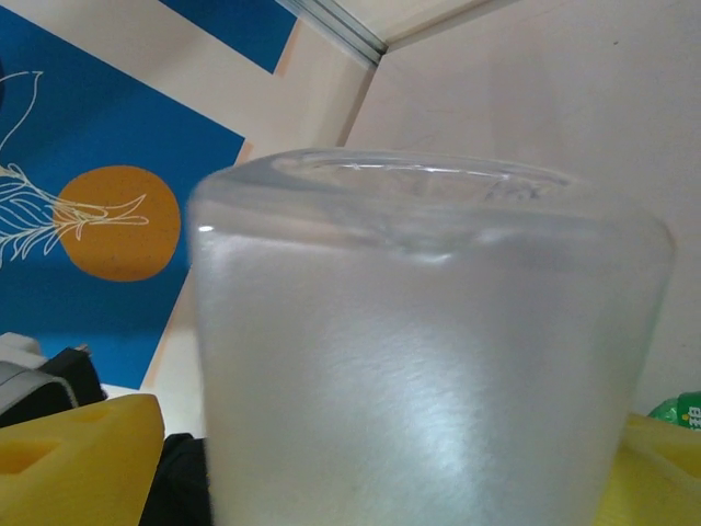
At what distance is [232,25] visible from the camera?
0.61m

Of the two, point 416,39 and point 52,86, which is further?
point 416,39

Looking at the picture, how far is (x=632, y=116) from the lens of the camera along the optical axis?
311mm

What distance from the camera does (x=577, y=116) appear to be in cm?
34.8

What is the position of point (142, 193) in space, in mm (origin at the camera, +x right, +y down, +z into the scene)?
(-283, -96, 591)

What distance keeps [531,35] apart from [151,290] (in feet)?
1.87

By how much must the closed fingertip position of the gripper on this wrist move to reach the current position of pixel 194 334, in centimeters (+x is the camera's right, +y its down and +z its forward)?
(-23.8, 7.7, 56.7)

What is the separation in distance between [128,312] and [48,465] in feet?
1.99

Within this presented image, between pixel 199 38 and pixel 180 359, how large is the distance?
1.536ft

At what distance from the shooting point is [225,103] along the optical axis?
2.060 ft

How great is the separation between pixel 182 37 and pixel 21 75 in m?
0.20

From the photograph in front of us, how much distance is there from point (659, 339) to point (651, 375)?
0.072ft

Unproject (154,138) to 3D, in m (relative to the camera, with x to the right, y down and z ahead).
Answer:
(-0.265, -0.171, 0.587)

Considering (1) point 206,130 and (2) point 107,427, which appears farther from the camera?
(1) point 206,130

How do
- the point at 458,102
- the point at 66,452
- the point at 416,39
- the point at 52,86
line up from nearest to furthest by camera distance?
the point at 66,452
the point at 458,102
the point at 52,86
the point at 416,39

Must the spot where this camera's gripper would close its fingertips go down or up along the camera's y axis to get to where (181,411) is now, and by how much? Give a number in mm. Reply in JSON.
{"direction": "down", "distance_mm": 199}

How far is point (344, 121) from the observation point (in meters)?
0.73

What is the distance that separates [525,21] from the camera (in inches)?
17.29

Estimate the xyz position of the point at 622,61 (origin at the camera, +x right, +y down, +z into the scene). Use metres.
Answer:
(0.214, -0.157, 0.333)

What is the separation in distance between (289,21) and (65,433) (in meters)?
0.71

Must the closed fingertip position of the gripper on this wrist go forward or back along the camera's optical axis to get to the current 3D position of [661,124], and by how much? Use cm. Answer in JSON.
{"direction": "forward", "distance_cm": 19.9}

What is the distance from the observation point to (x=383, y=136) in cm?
58.5

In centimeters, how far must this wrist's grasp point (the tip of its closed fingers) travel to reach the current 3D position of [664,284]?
24.3

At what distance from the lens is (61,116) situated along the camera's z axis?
0.53m

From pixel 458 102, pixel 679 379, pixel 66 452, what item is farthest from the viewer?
pixel 458 102

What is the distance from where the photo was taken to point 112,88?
55.2cm

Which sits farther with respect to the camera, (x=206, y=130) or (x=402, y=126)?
(x=206, y=130)
